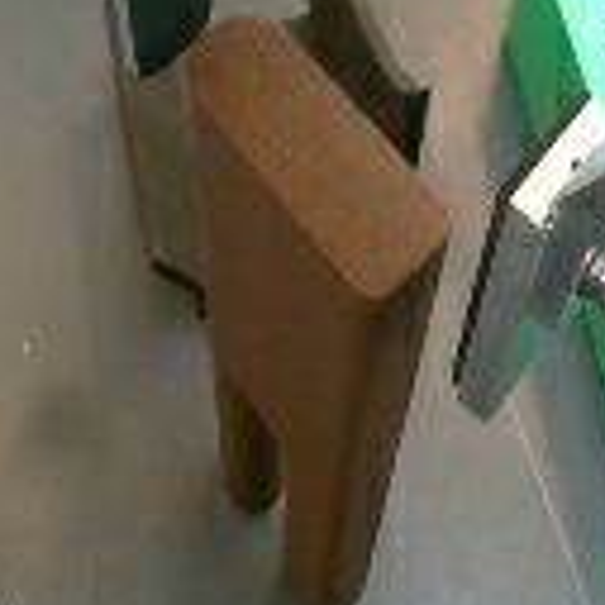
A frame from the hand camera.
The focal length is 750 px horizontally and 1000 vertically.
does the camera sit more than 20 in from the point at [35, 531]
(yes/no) no
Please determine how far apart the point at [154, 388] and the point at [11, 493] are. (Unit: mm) 61
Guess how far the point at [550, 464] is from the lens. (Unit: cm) 28.5
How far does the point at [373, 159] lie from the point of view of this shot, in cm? 14.5
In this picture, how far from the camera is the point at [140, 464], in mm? 279
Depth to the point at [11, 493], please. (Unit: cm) 27.2
